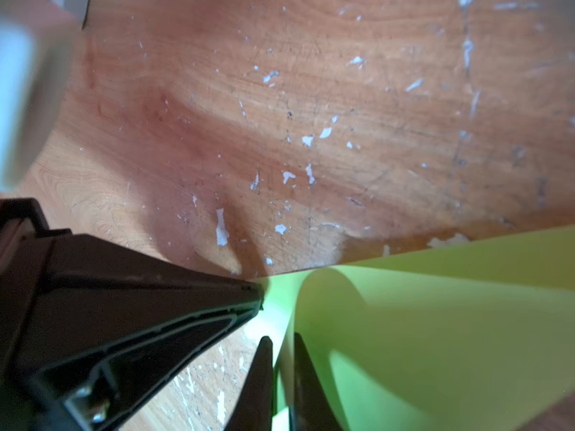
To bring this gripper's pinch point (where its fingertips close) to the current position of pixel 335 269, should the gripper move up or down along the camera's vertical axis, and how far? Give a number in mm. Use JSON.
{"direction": "up", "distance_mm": 28}

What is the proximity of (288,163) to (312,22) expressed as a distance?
5.3 centimetres

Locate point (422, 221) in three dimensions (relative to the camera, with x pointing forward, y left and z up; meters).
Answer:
(0.086, -0.047, -0.002)

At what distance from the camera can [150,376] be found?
0.099 meters

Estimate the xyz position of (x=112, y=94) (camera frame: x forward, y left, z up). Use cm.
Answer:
(16.9, 12.8, 8.2)

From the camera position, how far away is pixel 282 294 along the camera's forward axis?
0.117 metres

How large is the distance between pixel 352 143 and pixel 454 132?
0.032m

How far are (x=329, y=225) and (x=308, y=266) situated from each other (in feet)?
0.067

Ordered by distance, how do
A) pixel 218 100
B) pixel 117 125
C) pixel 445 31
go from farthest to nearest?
pixel 117 125 → pixel 218 100 → pixel 445 31

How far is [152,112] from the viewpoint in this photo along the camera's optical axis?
15.0 cm

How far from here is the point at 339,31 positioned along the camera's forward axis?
9.2 centimetres

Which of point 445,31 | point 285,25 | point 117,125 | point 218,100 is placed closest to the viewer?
point 445,31

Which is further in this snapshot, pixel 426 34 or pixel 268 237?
pixel 268 237

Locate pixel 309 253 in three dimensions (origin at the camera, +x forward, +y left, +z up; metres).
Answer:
(0.108, -0.010, -0.015)

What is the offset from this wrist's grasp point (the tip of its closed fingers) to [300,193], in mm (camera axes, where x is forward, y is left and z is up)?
(11, -8, 58)

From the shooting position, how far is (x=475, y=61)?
74 mm

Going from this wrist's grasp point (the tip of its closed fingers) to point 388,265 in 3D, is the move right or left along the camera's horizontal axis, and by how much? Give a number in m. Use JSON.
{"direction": "right", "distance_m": 0.041}

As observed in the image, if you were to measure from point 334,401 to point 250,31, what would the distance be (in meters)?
0.163

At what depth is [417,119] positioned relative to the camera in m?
0.083

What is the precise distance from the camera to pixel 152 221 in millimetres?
163

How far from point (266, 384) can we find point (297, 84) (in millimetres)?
103

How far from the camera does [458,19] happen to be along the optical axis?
75mm

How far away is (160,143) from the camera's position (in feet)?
0.490

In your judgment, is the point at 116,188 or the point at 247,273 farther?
the point at 116,188

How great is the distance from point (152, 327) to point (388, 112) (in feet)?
0.357

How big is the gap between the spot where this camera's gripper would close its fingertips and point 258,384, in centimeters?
2.7
